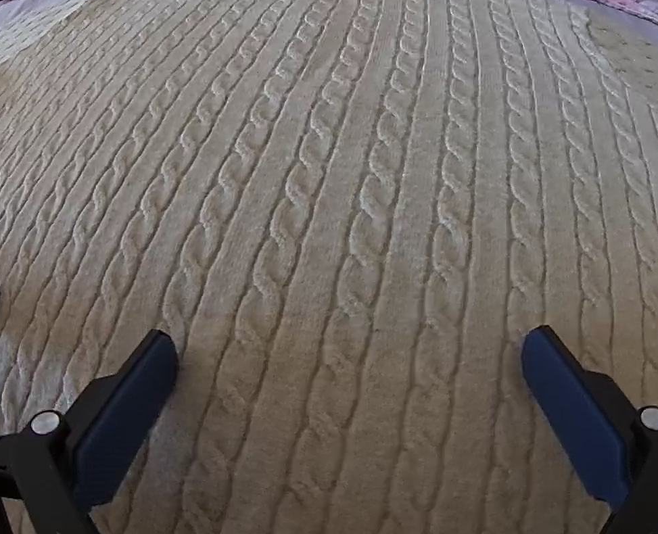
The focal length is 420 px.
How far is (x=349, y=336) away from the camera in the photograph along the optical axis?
120mm

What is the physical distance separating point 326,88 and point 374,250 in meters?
0.089

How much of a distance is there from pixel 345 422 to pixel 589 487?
65 mm

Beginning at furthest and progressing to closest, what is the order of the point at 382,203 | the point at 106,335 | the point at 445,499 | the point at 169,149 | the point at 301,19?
the point at 301,19 → the point at 169,149 → the point at 382,203 → the point at 106,335 → the point at 445,499

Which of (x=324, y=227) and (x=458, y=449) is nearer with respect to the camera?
(x=458, y=449)

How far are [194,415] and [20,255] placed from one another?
0.352 ft

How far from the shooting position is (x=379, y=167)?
0.152 m

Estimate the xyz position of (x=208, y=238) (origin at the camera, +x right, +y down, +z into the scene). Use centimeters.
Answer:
(-4.2, -0.9, 14.0)

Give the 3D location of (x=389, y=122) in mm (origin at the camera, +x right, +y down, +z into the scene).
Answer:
(25, -61, 166)

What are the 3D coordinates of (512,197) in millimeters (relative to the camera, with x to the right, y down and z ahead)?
(69, -25, 143)

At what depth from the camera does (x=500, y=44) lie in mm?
199

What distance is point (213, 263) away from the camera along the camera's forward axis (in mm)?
135

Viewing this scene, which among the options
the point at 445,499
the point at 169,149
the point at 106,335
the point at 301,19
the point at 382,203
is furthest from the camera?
the point at 301,19

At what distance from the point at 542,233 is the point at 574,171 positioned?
0.039 m

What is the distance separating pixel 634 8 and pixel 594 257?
320mm

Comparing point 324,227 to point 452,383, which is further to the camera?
point 324,227

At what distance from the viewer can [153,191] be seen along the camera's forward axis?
0.152 meters

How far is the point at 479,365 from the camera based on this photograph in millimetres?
113

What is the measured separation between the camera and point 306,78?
0.184 metres

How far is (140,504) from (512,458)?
104 mm

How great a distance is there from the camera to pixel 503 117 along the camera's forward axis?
164 mm

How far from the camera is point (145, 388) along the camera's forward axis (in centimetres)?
9.3
